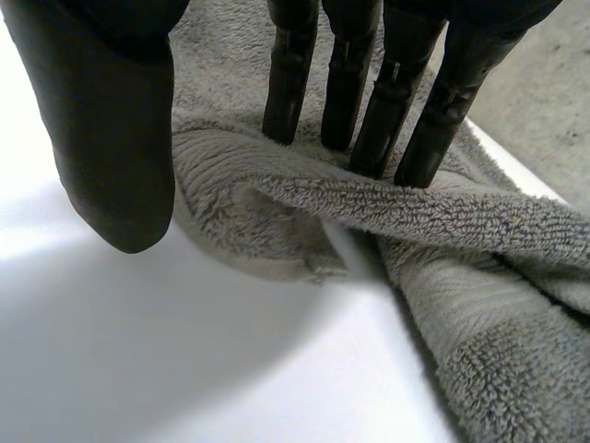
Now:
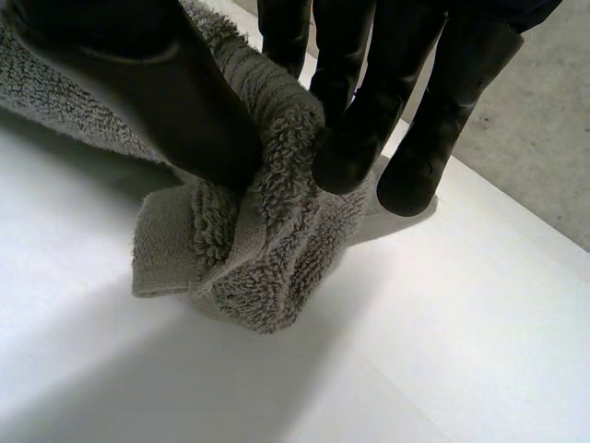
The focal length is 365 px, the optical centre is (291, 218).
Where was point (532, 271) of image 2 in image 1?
out of view
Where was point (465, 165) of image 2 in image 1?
[541, 181]
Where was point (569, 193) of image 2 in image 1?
out of view
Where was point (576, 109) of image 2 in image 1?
out of view
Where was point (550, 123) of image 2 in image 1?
out of view
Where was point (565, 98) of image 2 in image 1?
out of view
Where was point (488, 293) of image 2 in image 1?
out of view
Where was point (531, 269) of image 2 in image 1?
out of view
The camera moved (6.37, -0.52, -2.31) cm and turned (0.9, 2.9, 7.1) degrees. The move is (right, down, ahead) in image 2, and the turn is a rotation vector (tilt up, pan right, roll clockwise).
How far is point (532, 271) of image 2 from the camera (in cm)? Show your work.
In image 1: out of view, so can't triangulate
Estimated depth ≈ 36.4 cm
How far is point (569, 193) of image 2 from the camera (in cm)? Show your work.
In image 1: out of view, so can't triangulate
Estimated depth ≈ 56.1 cm
